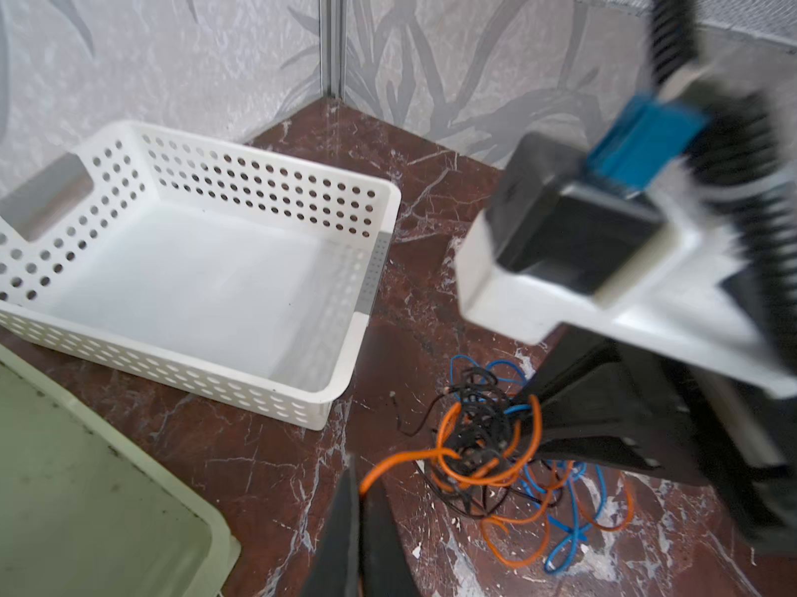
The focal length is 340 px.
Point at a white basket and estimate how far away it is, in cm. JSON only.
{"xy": [202, 278], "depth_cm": 33.2}
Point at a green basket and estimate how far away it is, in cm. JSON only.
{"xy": [30, 504], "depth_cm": 21.9}
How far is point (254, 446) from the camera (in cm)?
25.3
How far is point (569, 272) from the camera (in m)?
0.09
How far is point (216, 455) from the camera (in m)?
0.25
